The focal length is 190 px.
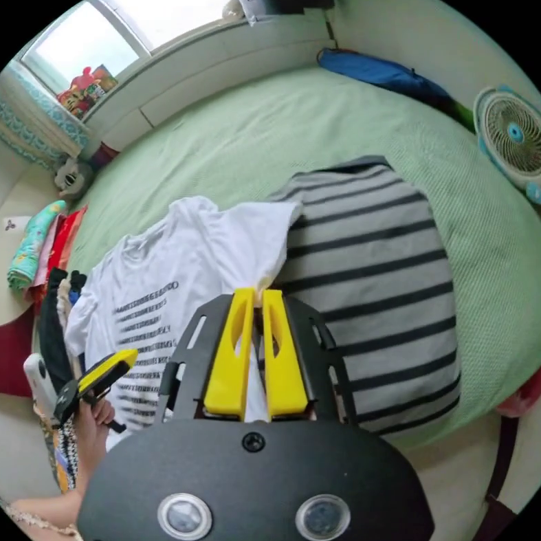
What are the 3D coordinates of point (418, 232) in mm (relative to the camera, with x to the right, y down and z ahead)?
(162, -46, 176)

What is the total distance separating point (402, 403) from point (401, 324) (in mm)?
80

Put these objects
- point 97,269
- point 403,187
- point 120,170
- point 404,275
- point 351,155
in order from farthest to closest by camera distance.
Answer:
1. point 120,170
2. point 97,269
3. point 351,155
4. point 403,187
5. point 404,275

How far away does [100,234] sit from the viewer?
563mm

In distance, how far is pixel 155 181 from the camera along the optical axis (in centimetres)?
55.5

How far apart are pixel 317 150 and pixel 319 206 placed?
0.231m

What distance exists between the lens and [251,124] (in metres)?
0.519

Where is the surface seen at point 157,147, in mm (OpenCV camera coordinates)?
(-536, -619, 746)

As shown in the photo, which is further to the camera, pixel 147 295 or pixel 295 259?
pixel 147 295

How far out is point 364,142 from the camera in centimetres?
34.9

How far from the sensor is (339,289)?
0.178 meters

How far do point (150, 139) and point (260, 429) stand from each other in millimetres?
1384

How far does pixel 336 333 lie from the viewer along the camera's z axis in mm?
168

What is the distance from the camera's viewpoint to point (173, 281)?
33.3 centimetres

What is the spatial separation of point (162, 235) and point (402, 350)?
0.483 meters

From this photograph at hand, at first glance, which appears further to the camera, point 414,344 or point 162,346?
point 162,346

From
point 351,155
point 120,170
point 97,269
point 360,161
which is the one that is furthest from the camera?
point 120,170

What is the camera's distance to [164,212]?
441 mm

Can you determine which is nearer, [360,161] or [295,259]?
[295,259]

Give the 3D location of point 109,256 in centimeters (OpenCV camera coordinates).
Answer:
(-48.7, -5.8, 46.4)

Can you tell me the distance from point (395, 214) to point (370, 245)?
5.4cm

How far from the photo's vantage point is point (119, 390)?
28.1 centimetres

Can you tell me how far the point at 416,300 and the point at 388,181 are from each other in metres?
0.154
